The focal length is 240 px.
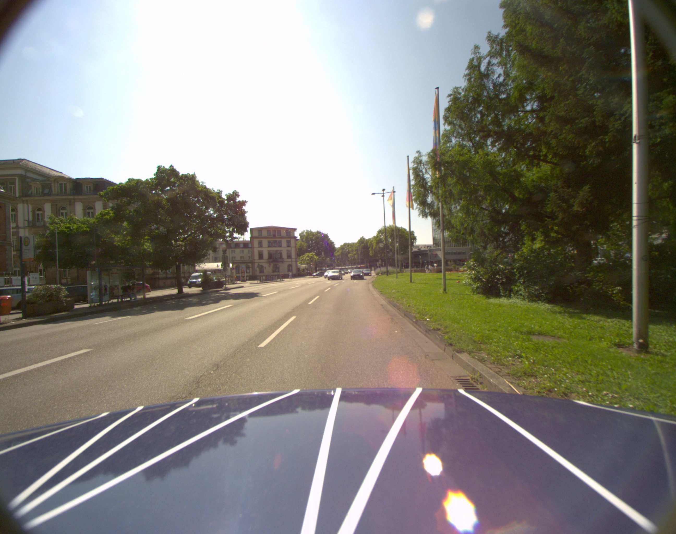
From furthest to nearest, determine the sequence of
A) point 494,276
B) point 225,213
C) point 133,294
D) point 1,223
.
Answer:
point 1,223 → point 225,213 → point 133,294 → point 494,276

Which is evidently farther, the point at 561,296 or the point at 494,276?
the point at 494,276

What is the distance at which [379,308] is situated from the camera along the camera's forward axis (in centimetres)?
1001

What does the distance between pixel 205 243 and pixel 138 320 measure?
44.8 feet

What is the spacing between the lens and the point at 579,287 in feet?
29.1

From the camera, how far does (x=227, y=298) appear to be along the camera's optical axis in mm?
15463

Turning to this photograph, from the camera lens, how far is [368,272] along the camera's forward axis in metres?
48.5

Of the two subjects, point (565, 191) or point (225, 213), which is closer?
point (565, 191)

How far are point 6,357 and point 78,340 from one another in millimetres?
1309

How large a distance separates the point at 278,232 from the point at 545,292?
74936 millimetres

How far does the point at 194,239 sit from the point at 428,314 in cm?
2239

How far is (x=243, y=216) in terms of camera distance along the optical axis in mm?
21824

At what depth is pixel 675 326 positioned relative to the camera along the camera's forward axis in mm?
5488

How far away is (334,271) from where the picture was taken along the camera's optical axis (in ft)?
119

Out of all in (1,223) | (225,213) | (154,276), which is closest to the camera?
(225,213)

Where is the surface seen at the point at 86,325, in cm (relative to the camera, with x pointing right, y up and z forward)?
(-969, -213, 910)

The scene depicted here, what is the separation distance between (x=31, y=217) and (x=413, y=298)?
196ft

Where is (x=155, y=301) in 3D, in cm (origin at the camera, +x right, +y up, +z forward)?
(-1196, -208, 1542)

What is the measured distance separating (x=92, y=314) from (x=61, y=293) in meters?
1.90

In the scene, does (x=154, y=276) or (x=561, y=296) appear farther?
(x=154, y=276)

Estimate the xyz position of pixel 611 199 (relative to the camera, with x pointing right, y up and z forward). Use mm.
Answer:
(7694, 1986, 6699)

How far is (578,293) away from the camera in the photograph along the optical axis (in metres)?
7.98

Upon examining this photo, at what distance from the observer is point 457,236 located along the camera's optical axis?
14958mm
